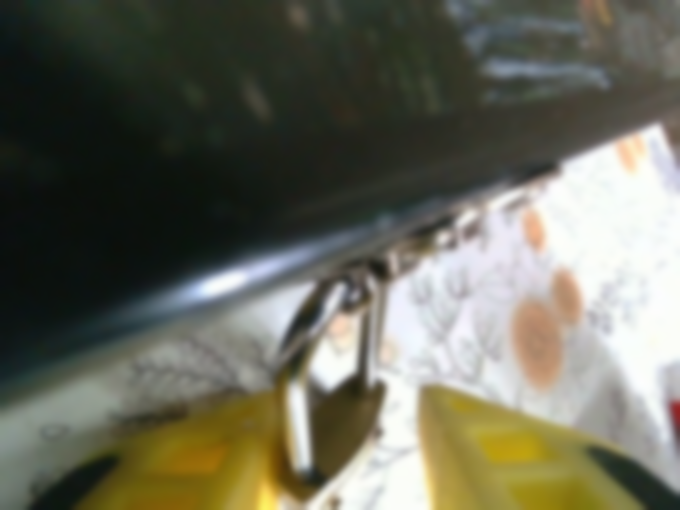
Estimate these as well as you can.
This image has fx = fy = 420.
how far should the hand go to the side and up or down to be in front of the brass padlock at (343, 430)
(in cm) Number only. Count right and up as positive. [-0.2, -0.2]
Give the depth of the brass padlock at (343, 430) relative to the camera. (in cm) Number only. 9.1
